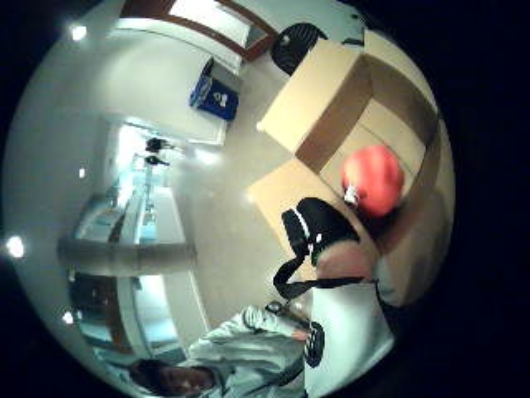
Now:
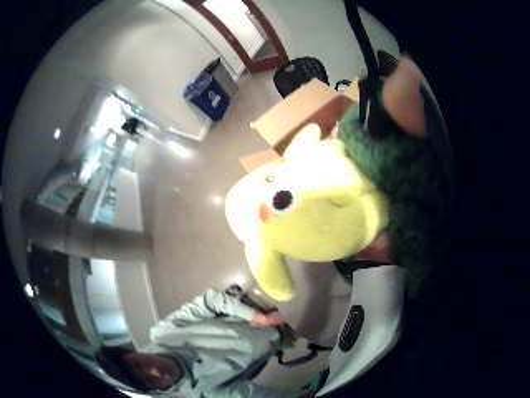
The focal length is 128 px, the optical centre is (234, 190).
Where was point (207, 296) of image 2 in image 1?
[247, 313]
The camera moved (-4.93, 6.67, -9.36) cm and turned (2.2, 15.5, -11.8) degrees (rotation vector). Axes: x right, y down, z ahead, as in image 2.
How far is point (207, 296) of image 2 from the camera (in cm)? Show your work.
In image 1: (247, 313)
Lens distortion: too large to triangulate
Estimated depth ≈ 50.6 cm
